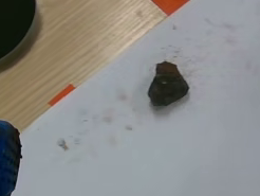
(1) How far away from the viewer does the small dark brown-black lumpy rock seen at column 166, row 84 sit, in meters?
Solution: 0.256
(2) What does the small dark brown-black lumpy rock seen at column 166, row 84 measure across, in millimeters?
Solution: 22
